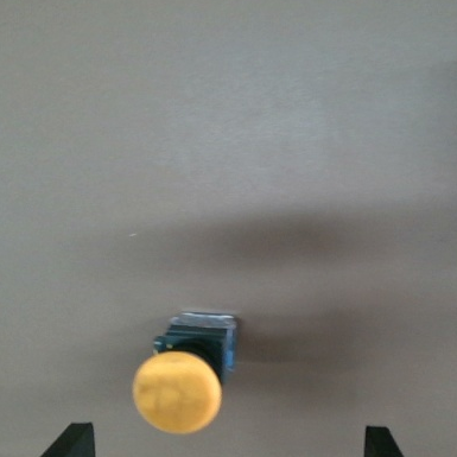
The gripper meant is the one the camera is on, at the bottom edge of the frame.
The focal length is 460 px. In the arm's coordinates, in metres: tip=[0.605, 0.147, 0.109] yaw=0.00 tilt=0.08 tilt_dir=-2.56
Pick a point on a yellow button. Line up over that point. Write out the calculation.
Yellow button: at (175, 387)
Where the gripper would land: (256, 340)
Offset right in the image: about -0.030 m
Offset up in the image: about 0.004 m
Image right, in the arm's axes = (cos(yaw), sin(yaw)) = (cos(0.00), sin(0.00)) = (1.000, 0.000)
Image up, in the arm's axes = (-sin(yaw), cos(yaw)) = (0.000, 1.000)
Move = offset right * image right + offset up * image up = -0.030 * (1.000, 0.000) + 0.004 * (0.000, 1.000) = (-0.030, 0.004) m
New position = tip + move = (0.605, 0.147) + (-0.030, 0.004) = (0.575, 0.151) m
Length of the move = sqrt((-0.030)^2 + 0.004^2) = 0.030 m
Lined up to begin with (within 0.02 m)? 0.030 >= 0.02, so no
